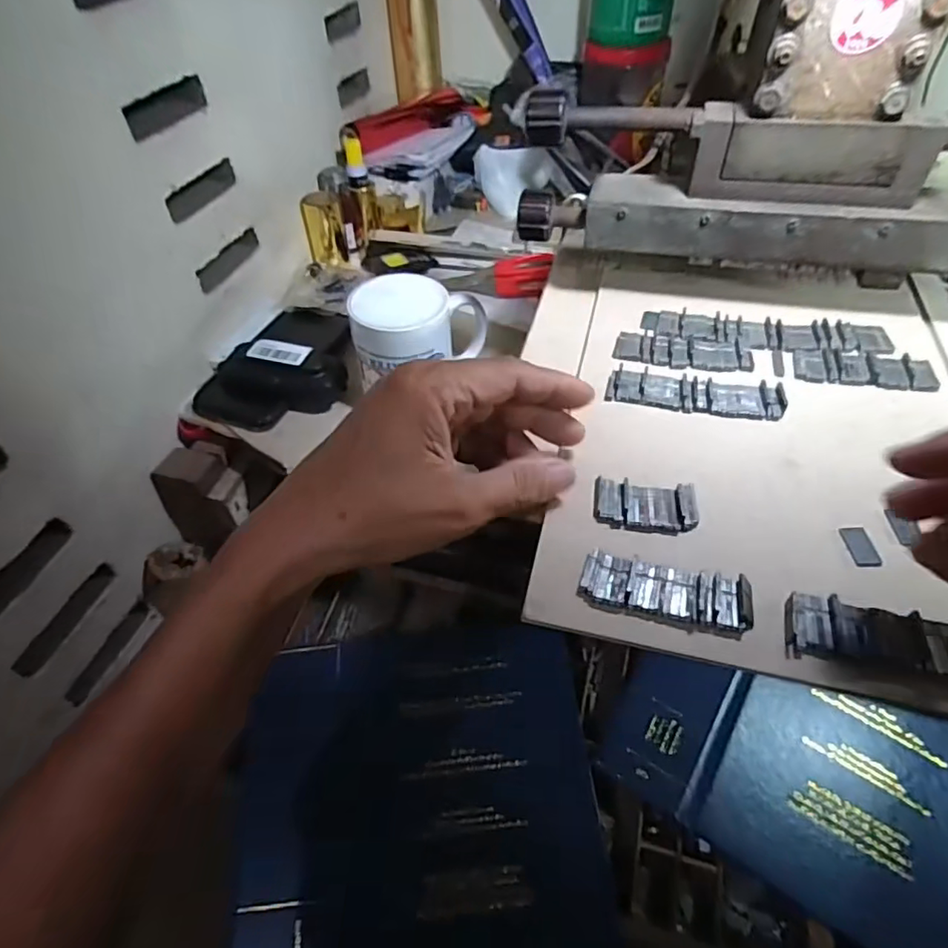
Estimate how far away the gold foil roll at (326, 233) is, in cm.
63.3
